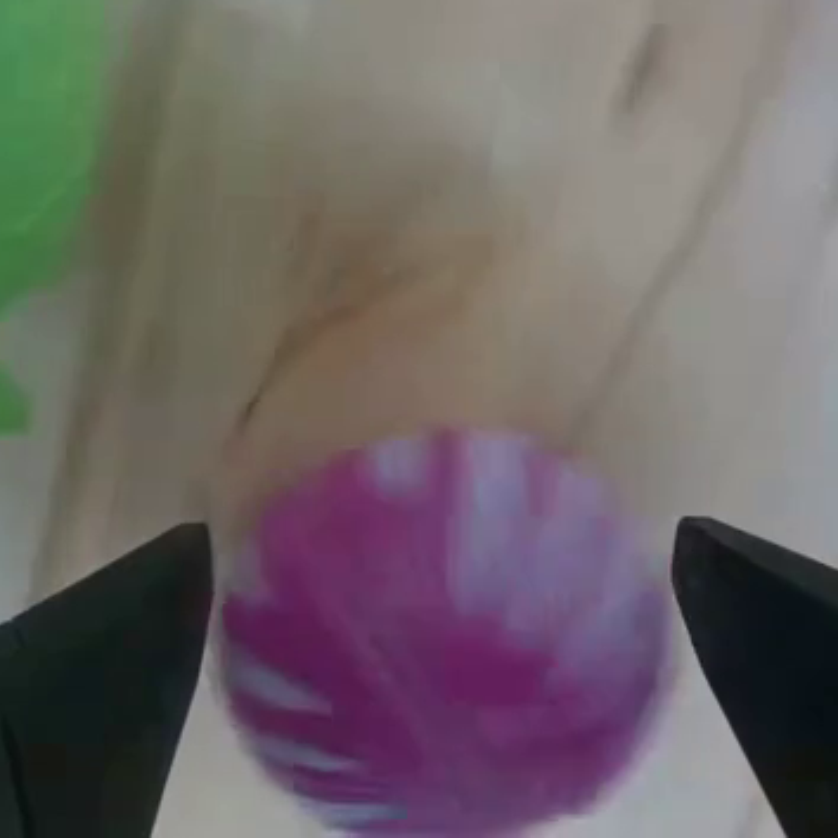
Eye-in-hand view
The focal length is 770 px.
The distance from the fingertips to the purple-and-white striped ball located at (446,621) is 14 millimeters.
